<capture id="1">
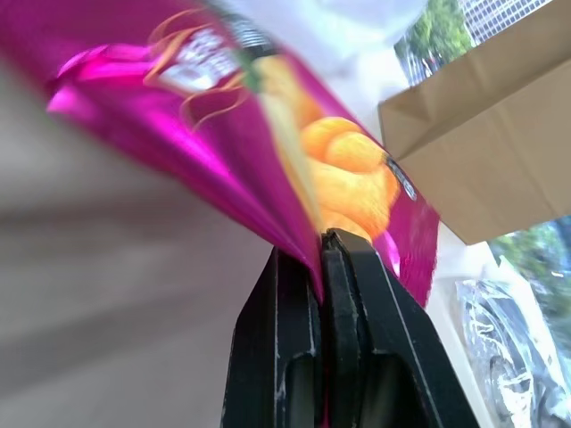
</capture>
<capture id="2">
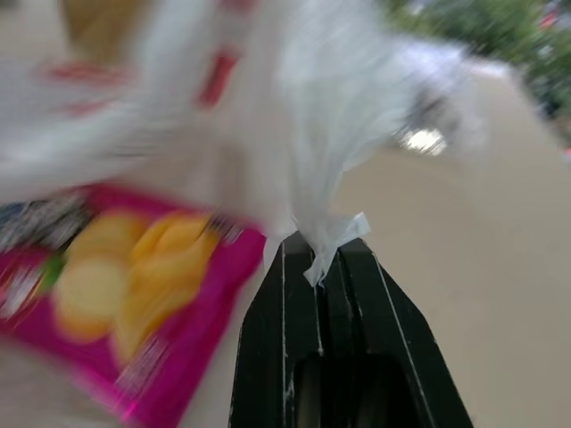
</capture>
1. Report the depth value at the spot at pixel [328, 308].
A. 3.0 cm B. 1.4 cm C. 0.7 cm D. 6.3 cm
D. 6.3 cm
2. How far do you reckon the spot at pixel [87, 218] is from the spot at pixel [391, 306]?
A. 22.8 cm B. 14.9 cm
B. 14.9 cm
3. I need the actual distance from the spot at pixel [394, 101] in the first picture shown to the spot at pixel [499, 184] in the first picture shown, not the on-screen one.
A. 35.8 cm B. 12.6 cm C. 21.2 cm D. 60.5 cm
B. 12.6 cm
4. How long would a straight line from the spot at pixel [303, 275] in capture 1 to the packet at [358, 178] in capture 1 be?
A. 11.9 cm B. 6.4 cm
B. 6.4 cm
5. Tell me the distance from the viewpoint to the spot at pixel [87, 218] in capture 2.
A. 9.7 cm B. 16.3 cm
B. 16.3 cm
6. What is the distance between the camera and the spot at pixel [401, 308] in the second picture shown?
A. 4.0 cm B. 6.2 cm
B. 6.2 cm
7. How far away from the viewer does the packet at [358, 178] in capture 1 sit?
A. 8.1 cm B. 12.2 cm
B. 12.2 cm
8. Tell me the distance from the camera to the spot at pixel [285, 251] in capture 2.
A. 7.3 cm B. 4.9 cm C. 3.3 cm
A. 7.3 cm
